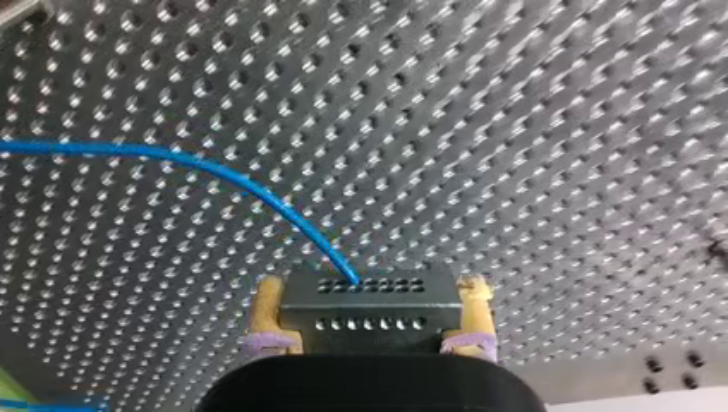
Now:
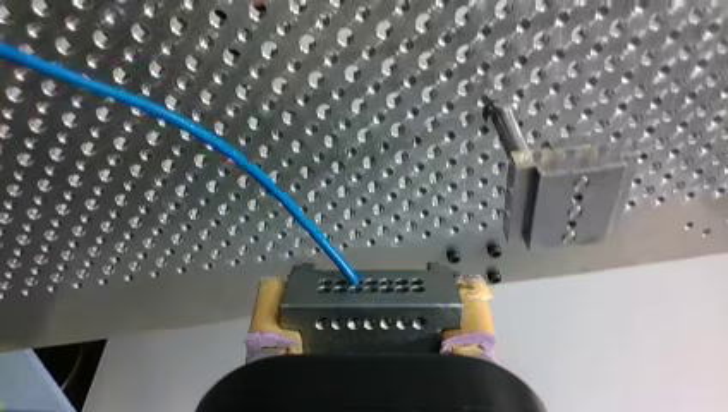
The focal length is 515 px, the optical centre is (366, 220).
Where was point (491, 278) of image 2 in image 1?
[691, 384]
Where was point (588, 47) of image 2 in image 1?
out of view
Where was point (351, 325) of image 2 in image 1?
moved
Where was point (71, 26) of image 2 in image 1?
[370, 199]
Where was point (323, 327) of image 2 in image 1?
moved
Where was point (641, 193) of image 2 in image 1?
out of view
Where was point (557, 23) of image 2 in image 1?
out of view
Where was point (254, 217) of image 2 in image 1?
hidden
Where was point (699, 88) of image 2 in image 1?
out of view
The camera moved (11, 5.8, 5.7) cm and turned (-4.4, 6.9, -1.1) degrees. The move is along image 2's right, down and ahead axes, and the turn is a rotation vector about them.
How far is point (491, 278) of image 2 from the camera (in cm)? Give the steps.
Same point in image 1: (691, 384)
Lens distortion: small
Without the rotation = (691, 384) rotated by (4.4, -6.9, 1.1) degrees = (602, 338)
Parallax in x = 602 - 491 = 111 px
Pixels from centre = 602 - 366 = 236 px
Depth = (focal length · move right - pixels from centre · move ahead) / parallax = (515 · 11 - 236 · 5.7) / 111 = (5665 - 1345.2) / 111 = 4319.8 / 111 = 38.9 cm
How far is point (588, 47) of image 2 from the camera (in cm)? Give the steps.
Same point in image 1: out of view, so can't triangulate
Depth by eye ≈ 27.4 cm
